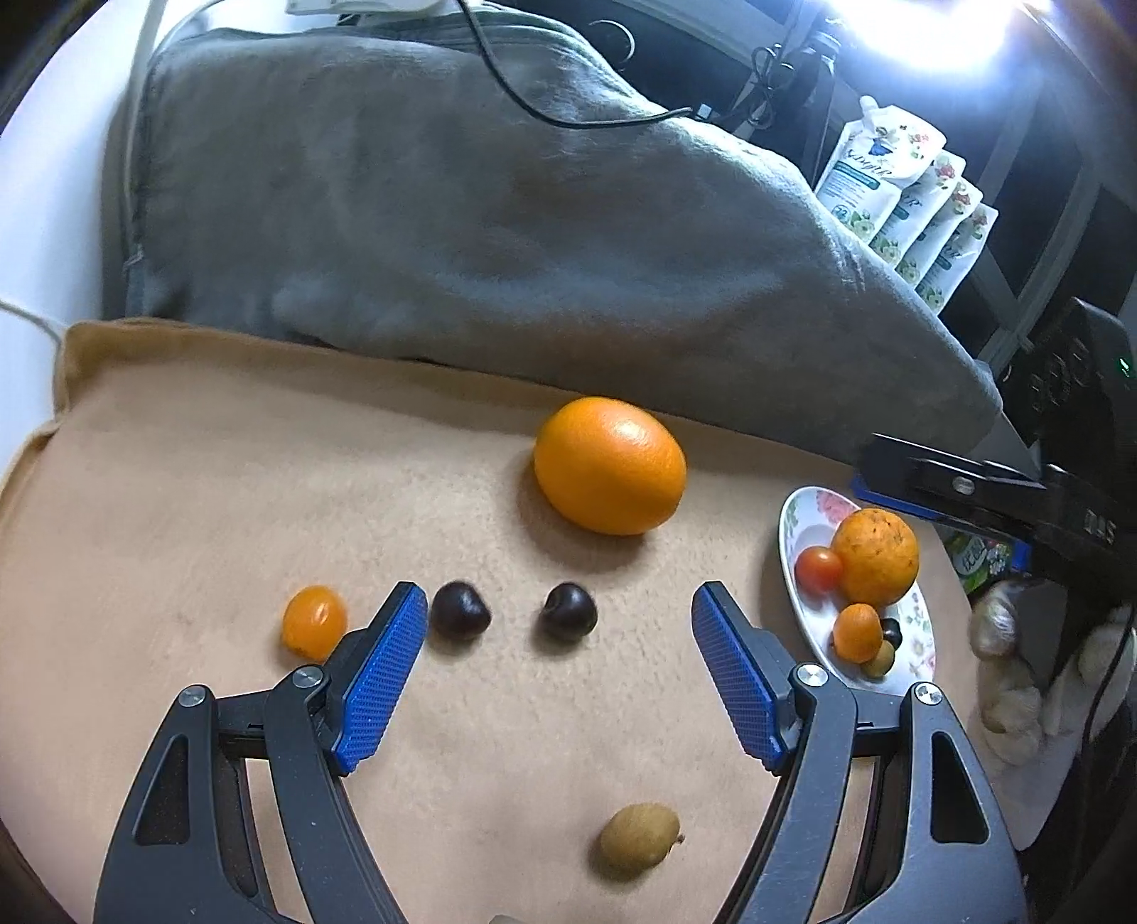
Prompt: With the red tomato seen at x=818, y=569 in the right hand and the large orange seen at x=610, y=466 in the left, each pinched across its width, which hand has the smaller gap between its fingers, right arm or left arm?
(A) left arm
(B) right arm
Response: B

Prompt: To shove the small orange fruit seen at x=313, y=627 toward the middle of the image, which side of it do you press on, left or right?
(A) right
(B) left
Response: B

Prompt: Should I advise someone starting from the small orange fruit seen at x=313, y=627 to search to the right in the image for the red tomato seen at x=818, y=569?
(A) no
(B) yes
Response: B

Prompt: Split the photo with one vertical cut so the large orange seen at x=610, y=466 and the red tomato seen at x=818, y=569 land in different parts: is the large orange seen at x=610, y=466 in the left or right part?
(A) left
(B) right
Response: A

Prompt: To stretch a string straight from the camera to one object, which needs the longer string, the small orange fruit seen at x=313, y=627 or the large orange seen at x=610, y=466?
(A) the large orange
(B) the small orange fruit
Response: A

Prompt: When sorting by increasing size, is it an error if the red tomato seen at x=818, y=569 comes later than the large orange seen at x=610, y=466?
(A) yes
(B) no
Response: A

